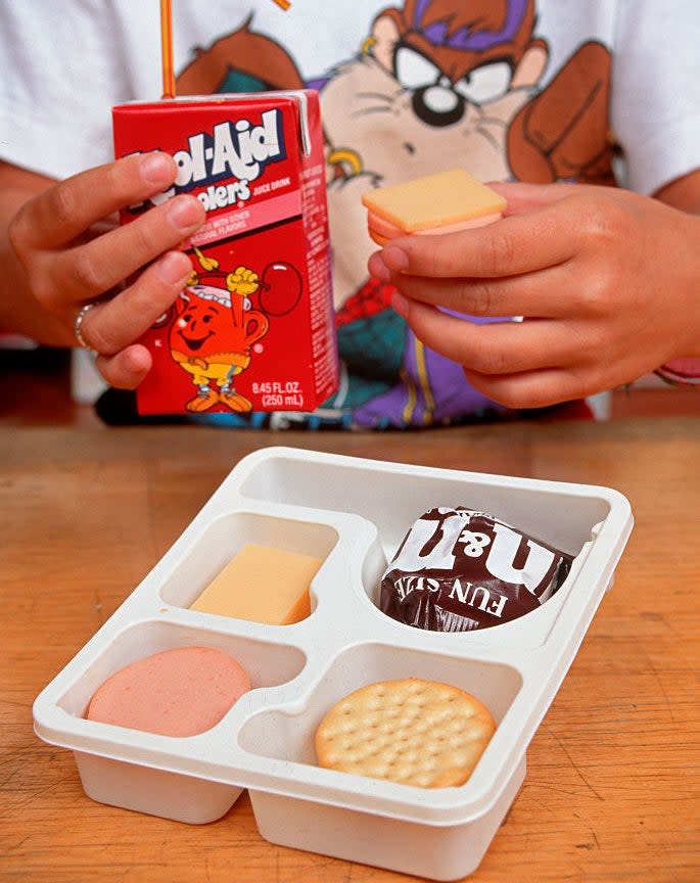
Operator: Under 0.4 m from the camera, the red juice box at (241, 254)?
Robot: no
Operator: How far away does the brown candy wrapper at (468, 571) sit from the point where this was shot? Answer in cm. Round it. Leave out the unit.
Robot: 50
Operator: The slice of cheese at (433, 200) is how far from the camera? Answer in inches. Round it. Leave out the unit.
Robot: 21
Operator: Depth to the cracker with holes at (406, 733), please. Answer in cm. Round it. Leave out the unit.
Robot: 46
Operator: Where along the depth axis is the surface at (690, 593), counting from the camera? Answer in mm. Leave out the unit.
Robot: 566
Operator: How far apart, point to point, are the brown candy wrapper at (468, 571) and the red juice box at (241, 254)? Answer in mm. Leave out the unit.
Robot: 131
